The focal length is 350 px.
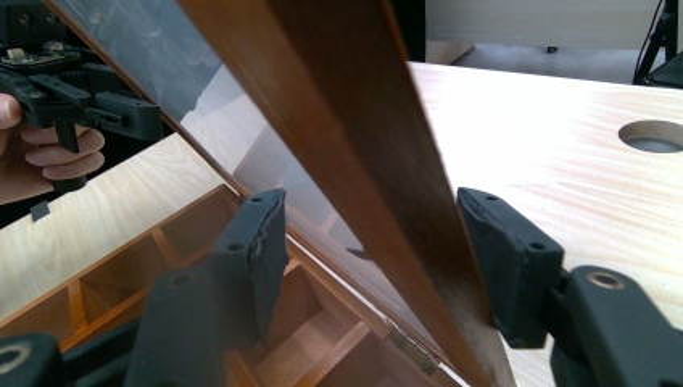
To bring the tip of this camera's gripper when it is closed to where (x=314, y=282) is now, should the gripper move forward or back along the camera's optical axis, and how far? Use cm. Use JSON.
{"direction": "forward", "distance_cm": 10.2}

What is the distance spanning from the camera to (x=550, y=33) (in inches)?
56.48

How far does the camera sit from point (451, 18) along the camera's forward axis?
160.3 centimetres

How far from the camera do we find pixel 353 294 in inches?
7.40

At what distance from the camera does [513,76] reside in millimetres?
431

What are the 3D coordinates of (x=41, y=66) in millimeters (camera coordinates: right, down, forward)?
(-200, -84, 232)

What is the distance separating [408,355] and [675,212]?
218 millimetres

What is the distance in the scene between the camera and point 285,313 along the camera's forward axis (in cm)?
23.3

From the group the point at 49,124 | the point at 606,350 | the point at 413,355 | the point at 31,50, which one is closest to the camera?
the point at 606,350

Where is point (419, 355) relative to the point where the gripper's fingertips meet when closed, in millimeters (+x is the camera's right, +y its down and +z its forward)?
(27, 67, 45)

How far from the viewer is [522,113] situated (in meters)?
0.366

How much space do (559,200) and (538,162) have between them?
51mm

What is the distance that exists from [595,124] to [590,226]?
13.3cm

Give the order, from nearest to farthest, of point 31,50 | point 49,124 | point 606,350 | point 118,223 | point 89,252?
1. point 606,350
2. point 49,124
3. point 31,50
4. point 89,252
5. point 118,223

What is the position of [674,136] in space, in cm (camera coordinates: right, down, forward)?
(27.6, -4.7, 28.9)

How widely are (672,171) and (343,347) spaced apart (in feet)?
0.915

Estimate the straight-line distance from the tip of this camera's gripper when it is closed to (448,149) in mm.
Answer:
262

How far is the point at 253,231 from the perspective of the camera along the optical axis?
0.080m

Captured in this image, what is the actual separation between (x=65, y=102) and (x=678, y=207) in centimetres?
40.1

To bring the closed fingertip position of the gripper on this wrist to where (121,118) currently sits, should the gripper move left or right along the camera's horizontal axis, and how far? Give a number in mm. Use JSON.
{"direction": "left", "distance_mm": 141}

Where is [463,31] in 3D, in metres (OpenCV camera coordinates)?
(0.566, -0.749, 1.615)

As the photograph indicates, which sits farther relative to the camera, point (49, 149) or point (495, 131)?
point (495, 131)

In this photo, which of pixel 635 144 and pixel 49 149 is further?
pixel 635 144

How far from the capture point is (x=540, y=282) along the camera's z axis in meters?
0.070

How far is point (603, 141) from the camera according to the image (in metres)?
0.304

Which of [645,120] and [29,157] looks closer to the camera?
[29,157]

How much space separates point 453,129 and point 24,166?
1.267ft
